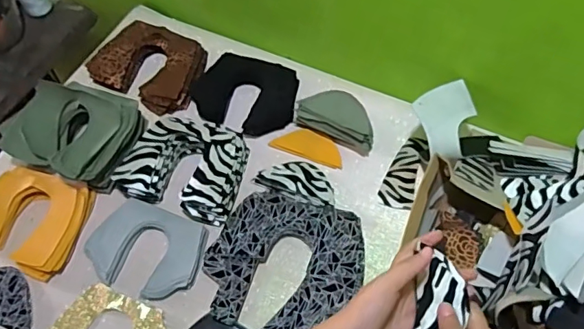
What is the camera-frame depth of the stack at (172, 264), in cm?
64.8
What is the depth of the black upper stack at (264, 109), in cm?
76.2
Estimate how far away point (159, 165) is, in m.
0.672
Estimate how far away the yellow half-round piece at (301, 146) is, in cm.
72.7
